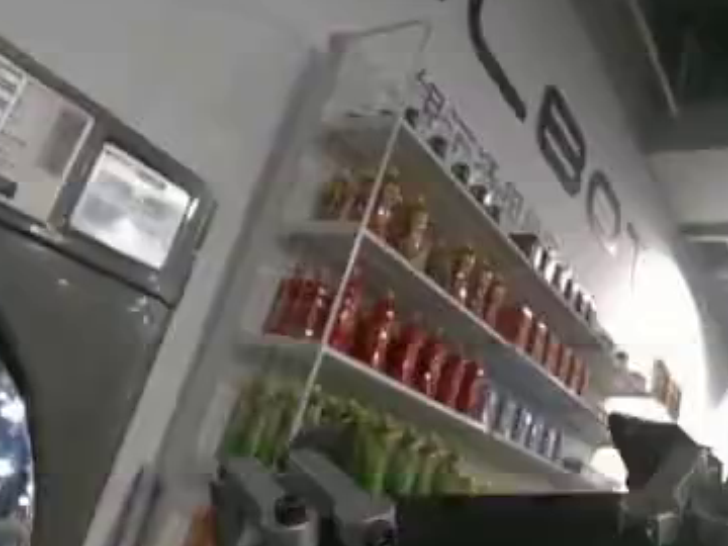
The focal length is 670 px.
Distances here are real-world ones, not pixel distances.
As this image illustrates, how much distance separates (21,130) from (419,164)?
1.48m

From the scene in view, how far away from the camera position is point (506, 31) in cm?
302.4

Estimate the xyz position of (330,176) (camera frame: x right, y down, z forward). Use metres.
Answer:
(-0.092, -0.286, 2.040)

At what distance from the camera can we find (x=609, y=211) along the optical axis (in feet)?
13.56

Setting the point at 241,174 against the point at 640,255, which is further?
the point at 640,255

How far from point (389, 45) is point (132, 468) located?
1.40m

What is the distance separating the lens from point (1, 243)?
0.58m

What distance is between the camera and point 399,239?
1.99 metres

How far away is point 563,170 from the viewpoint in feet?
11.71

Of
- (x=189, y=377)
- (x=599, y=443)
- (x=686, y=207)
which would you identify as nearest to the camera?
(x=189, y=377)

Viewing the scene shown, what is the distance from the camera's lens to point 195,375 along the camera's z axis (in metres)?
1.81

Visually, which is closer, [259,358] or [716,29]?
[259,358]

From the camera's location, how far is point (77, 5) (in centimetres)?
153.8

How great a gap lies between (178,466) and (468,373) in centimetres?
109.9

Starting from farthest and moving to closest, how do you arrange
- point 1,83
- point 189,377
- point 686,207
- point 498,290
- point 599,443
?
point 686,207, point 599,443, point 498,290, point 189,377, point 1,83

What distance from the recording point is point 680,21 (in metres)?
4.56

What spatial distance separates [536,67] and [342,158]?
5.566 feet

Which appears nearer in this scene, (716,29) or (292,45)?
(292,45)

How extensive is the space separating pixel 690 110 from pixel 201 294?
13.649 ft

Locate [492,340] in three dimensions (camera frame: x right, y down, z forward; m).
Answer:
(0.459, 0.240, 2.341)

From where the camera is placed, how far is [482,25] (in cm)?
284.6

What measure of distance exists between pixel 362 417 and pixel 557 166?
6.582 feet

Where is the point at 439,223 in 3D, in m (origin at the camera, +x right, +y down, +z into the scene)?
(0.264, -0.168, 2.277)
